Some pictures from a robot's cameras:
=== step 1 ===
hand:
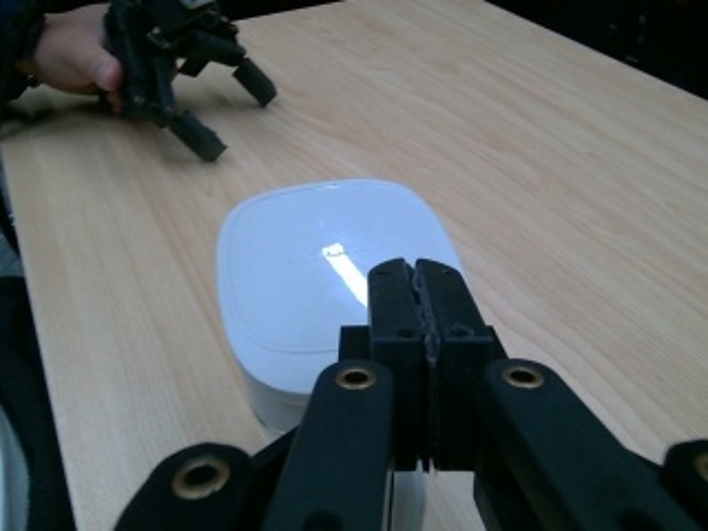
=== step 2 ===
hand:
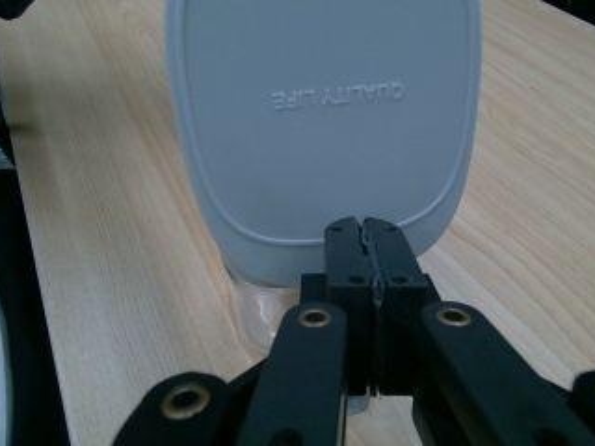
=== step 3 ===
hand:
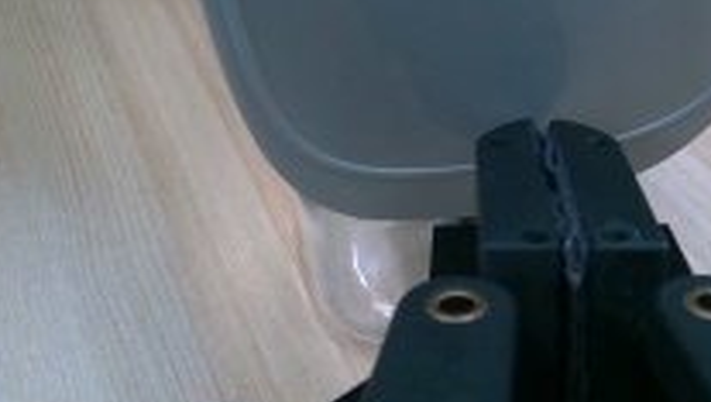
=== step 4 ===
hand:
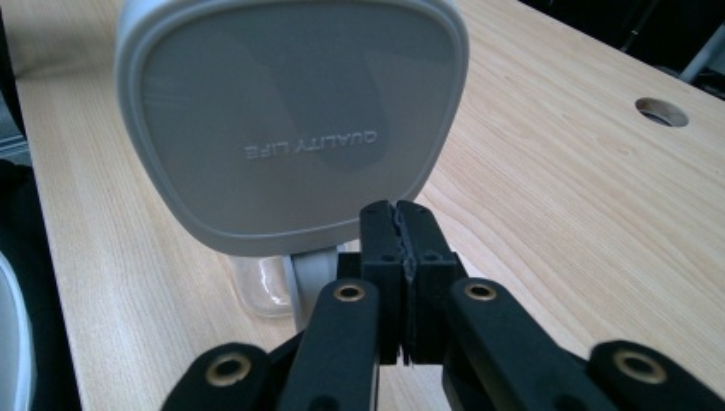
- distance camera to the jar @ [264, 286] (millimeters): 214
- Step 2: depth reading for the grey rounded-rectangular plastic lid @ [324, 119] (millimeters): 101
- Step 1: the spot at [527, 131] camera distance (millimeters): 419
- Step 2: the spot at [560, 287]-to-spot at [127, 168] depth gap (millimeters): 63
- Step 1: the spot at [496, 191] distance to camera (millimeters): 360
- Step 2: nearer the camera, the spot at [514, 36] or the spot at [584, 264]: spot at [584, 264]
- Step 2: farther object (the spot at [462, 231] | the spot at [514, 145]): spot at [514, 145]
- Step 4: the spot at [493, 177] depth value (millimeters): 291
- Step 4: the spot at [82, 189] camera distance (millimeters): 253
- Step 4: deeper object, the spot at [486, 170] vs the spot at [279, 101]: spot at [486, 170]
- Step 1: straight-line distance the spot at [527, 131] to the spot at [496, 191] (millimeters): 98
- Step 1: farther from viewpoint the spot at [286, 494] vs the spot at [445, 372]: spot at [445, 372]
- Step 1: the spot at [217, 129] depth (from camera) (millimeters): 418
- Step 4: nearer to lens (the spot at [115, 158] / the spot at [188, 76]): spot at [188, 76]
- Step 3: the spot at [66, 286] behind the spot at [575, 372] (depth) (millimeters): 145
